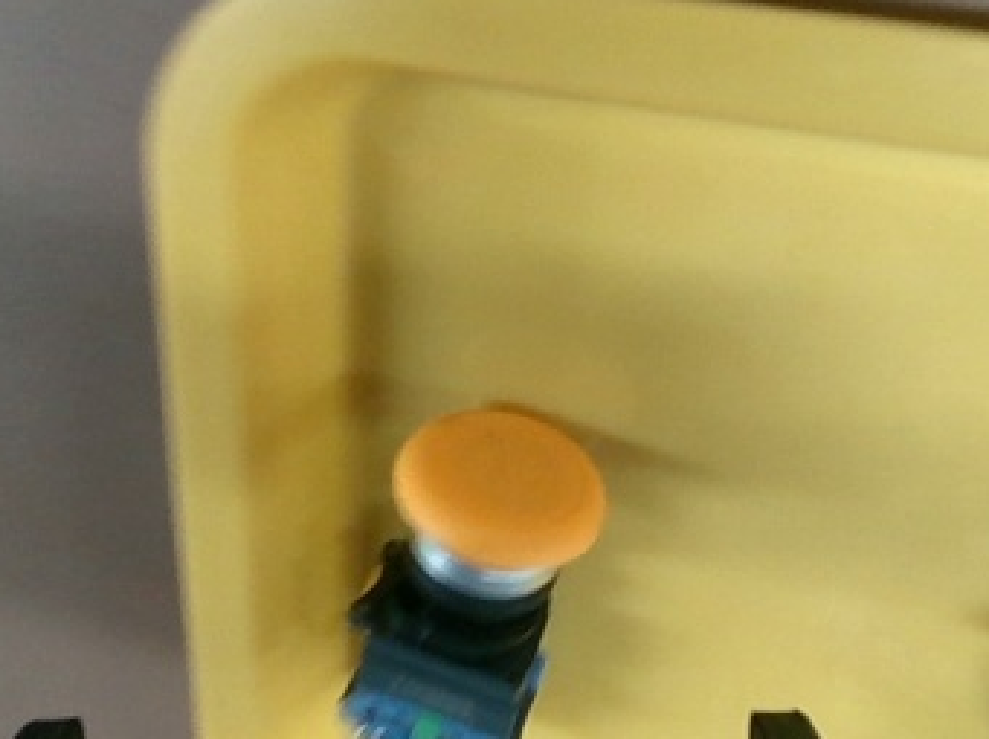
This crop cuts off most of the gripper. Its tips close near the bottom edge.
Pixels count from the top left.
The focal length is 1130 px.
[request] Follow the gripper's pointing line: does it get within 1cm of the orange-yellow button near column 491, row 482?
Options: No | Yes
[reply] No
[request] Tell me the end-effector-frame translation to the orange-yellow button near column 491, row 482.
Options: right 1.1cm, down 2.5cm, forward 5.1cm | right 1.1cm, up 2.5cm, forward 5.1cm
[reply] right 1.1cm, up 2.5cm, forward 5.1cm
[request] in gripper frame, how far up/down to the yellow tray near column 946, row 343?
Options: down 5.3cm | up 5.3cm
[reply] up 5.3cm
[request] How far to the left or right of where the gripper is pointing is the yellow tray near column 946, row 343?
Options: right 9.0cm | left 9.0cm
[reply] right 9.0cm
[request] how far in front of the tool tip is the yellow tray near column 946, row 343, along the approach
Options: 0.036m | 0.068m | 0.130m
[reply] 0.036m
